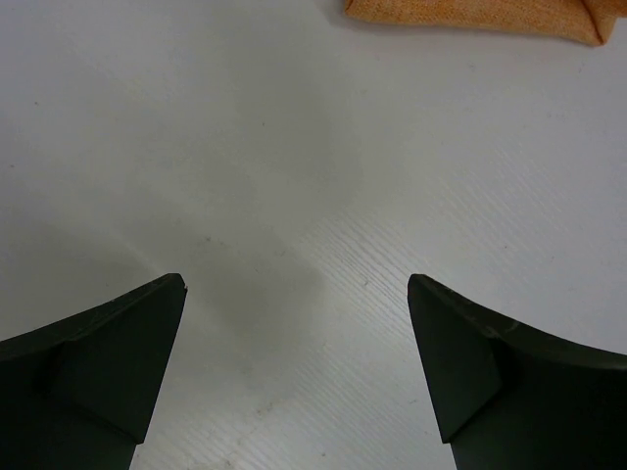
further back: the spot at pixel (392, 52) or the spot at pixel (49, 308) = spot at pixel (392, 52)
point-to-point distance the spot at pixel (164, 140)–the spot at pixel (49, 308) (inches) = 4.0
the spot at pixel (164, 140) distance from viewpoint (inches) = 8.0
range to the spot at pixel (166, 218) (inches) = 7.9
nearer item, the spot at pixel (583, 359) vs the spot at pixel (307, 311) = spot at pixel (583, 359)
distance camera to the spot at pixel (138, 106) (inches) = 8.0
